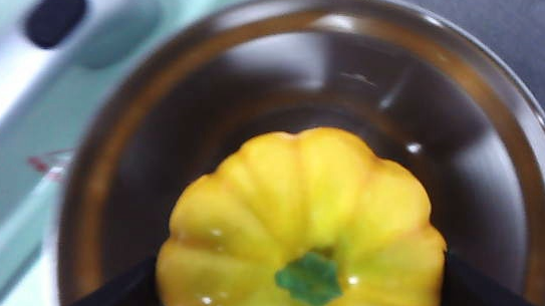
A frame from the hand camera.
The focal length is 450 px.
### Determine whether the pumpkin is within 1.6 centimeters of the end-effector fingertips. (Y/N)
N

